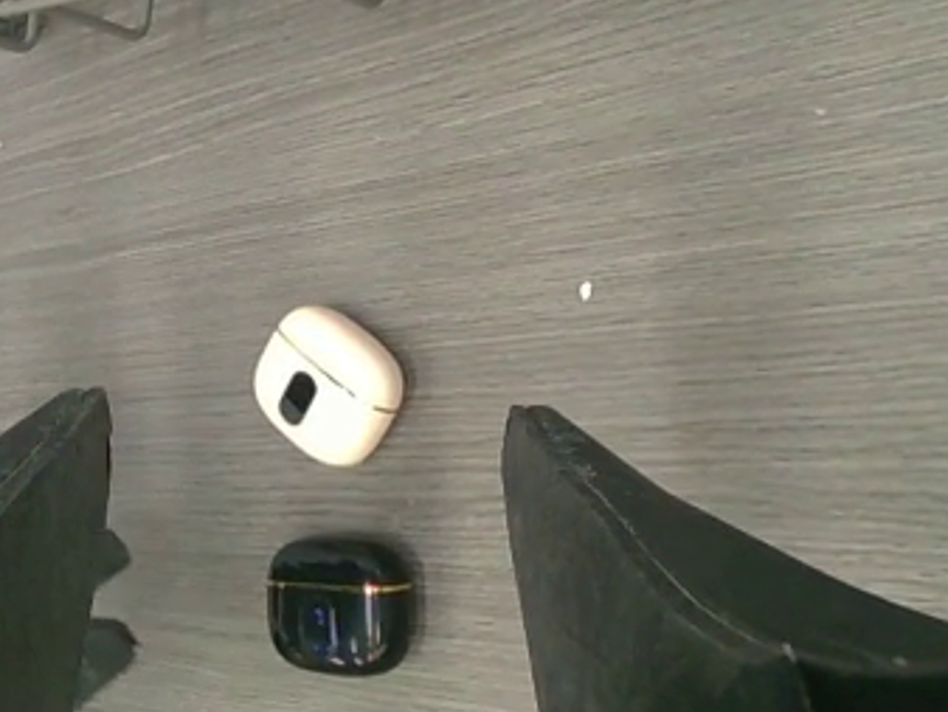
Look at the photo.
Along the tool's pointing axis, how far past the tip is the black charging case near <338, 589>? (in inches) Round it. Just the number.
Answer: 3
